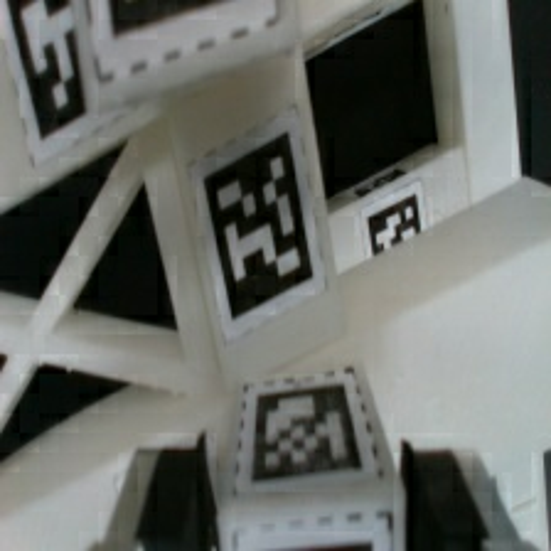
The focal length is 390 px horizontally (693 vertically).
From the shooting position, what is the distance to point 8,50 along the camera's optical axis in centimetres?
8.4

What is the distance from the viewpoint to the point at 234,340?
0.09 meters

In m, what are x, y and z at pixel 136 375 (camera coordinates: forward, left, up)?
(0.104, 0.038, -0.016)

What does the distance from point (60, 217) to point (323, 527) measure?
174mm

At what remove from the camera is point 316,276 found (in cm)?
9.2

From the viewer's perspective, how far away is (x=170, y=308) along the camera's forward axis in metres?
0.20

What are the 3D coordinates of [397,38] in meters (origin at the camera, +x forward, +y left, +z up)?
(0.178, -0.054, 0.060)

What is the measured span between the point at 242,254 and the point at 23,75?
5.2cm

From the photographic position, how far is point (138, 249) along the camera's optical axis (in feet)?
0.62

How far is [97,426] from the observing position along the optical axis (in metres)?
0.11

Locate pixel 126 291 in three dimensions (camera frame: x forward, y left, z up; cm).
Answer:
(19.4, 7.6, -0.6)

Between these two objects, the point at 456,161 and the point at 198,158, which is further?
the point at 456,161

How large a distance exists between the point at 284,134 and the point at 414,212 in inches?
3.66

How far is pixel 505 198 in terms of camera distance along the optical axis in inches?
4.50

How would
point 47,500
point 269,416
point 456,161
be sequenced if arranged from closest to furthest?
point 269,416 → point 47,500 → point 456,161

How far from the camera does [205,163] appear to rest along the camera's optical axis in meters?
0.09

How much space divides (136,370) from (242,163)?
0.146ft

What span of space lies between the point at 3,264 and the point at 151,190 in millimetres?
140

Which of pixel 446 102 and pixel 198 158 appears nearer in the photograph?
pixel 198 158

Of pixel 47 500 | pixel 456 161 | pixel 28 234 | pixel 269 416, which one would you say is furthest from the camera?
pixel 28 234

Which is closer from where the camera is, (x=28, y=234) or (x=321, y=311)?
(x=321, y=311)

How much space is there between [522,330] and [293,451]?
6.2cm

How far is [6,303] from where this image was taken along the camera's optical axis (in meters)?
0.10
